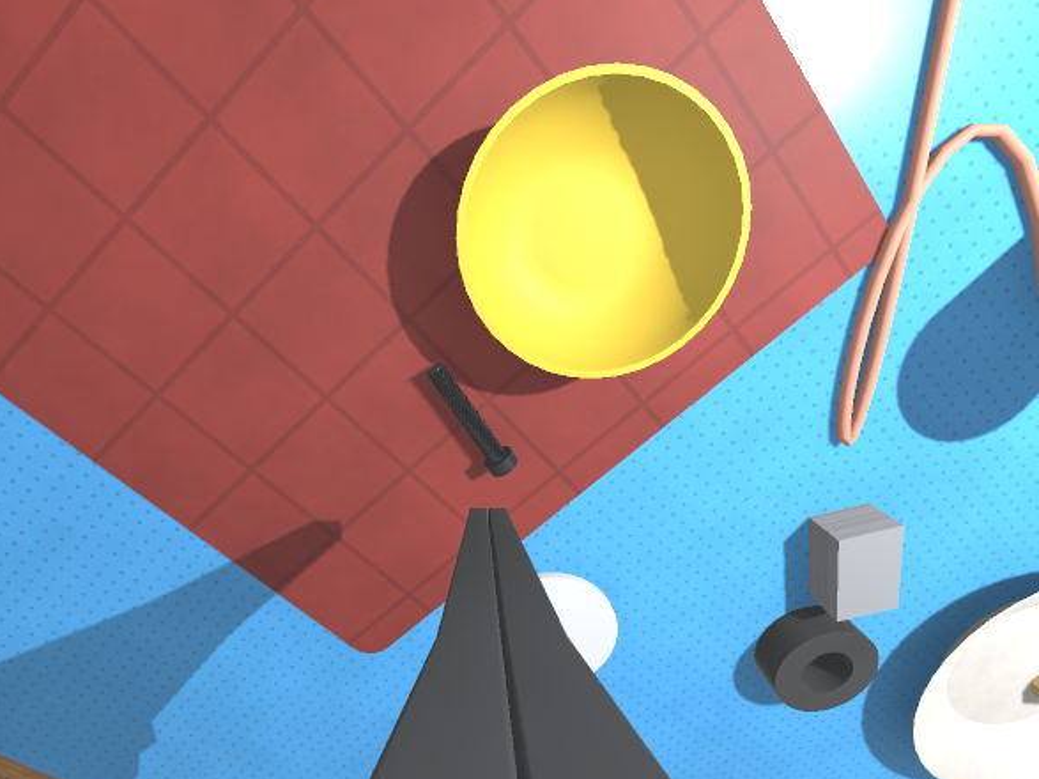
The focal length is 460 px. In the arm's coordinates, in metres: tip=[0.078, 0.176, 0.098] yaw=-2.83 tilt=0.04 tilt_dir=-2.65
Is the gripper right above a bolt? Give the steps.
Bolt: pixel (469, 416)
Spot straight below the gripper: (474, 431)
Error right in the picture ≈ -0.003 m
Error up in the picture ≈ 0.014 m
Picture right, in the arm's axes = (cos(yaw), sin(yaw)) = (cos(-2.83), sin(-2.83)) = (-0.952, -0.307)
Picture up, in the arm's axes = (-sin(yaw), cos(yaw)) = (0.307, -0.952)
Move = error right · picture right + error up · picture up = -0.003 · (-0.952, -0.307) + 0.014 · (0.307, -0.952) = (0.007, -0.012) m
Goal = tip + move = (0.078, 0.176) + (0.007, -0.012) = (0.085, 0.164) m
Length of the move = √(0.007² + (-0.012)²) = 0.014 m
Lined up (within 0.02 m)? 0.014 < 0.02, so yes
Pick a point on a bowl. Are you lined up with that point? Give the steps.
Bowl: pixel (604, 220)
Spot straight below the gripper: (474, 431)
Error right in the picture ≈ 0.054 m
Error up in the picture ≈ 0.101 m
Picture right, in the arm's axes = (cos(yaw), sin(yaw)) = (cos(-2.83), sin(-2.83)) = (-0.952, -0.307)
Picture up, in the arm's axes = (-sin(yaw), cos(yaw)) = (0.307, -0.952)
Move = error right · picture right + error up · picture up = 0.054 · (-0.952, -0.307) + 0.101 · (0.307, -0.952) = (-0.020, -0.113) m
Goal = tip + move = (0.078, 0.176) + (-0.020, -0.113) = (0.058, 0.063) m
Length of the move = √((-0.020)² + (-0.113)²) = 0.115 m
Lined up (within 0.02 m)? 0.115 ≥ 0.02, so no
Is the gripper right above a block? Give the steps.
Block: pixel (855, 562)
Spot straight below the gripper: (474, 431)
Error right in the picture ≈ 0.203 m
Error up in the picture ≈ -0.068 m
Picture right, in the arm's axes = (cos(yaw), sin(yaw)) = (cos(-2.83), sin(-2.83)) = (-0.952, -0.307)
Picture up, in the arm's axes = (-sin(yaw), cos(yaw)) = (0.307, -0.952)
Move = error right · picture right + error up · picture up = 0.203 · (-0.952, -0.307) + (-0.068) · (0.307, -0.952) = (-0.214, 0.002) m
Goal = tip + move = (0.078, 0.176) + (-0.214, 0.002) = (-0.136, 0.178) m
Length of the move = √((-0.214)² + 0.002²) = 0.214 m
Lined up (within 0.02 m)? 0.214 ≥ 0.02, so no
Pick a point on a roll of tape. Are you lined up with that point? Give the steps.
Roll of tape: pixel (823, 673)
Spot straight below the gripper: (474, 431)
Error right in the picture ≈ 0.220 m
Error up in the picture ≈ -0.160 m
Picture right, in the arm's axes = (cos(yaw), sin(yaw)) = (cos(-2.83), sin(-2.83)) = (-0.952, -0.307)
Picture up, in the arm's axes = (-sin(yaw), cos(yaw)) = (0.307, -0.952)
Move = error right · picture right + error up · picture up = 0.220 · (-0.952, -0.307) + (-0.160) · (0.307, -0.952) = (-0.259, 0.085) m
Goal = tip + move = (0.078, 0.176) + (-0.259, 0.085) = (-0.181, 0.261) m
Length of the move = √((-0.259)² + 0.085²) = 0.273 m
Lined up (within 0.02 m)? 0.273 ≥ 0.02, so no
